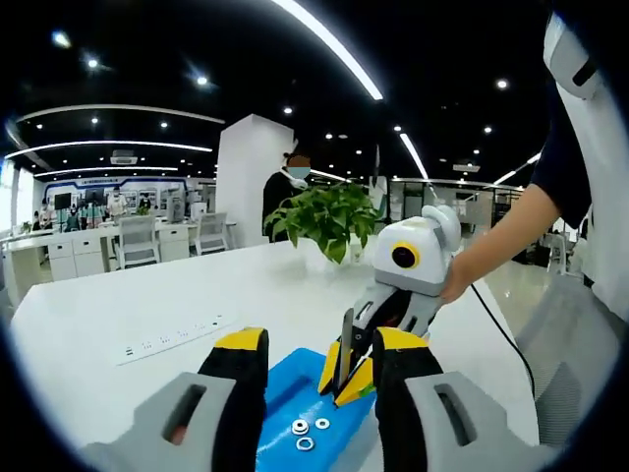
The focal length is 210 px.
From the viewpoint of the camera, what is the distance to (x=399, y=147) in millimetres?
4579

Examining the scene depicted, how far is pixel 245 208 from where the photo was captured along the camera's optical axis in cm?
300.8

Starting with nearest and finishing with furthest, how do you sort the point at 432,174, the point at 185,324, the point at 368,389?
1. the point at 368,389
2. the point at 185,324
3. the point at 432,174

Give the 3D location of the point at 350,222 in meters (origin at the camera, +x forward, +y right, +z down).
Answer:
(0.647, 0.099, -0.043)

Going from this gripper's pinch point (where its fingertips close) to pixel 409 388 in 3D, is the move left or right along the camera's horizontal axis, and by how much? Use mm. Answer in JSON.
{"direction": "right", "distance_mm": 28}

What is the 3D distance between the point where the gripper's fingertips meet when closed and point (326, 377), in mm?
56

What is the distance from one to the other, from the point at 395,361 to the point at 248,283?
595mm

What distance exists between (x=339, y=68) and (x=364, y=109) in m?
1.173

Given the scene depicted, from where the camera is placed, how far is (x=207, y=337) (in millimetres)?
309

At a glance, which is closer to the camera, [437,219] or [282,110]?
[437,219]

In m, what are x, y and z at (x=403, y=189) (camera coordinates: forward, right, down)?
(5.278, 2.325, -1.296)

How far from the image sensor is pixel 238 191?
3080 millimetres

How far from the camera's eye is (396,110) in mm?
3041

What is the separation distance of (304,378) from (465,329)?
1.129 feet

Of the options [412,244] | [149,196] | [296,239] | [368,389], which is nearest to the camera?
[368,389]

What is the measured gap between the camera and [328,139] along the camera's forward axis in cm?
435.5

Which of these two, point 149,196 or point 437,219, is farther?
point 149,196

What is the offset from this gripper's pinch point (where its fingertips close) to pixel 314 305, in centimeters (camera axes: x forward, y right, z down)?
(37.2, -1.5, 11.0)

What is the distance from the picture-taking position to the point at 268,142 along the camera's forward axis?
3.249 m

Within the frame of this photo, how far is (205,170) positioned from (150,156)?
1.808 meters

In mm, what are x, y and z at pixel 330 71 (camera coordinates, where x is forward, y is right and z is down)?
(2194, 163, -2276)

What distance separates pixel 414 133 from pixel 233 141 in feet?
12.012

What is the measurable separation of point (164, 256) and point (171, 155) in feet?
13.081

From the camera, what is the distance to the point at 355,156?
5206mm

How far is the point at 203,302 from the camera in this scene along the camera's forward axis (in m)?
0.443

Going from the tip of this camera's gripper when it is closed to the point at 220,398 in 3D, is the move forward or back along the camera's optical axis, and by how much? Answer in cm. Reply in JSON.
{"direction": "back", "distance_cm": 6.9}

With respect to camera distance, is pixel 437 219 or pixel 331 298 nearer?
pixel 437 219
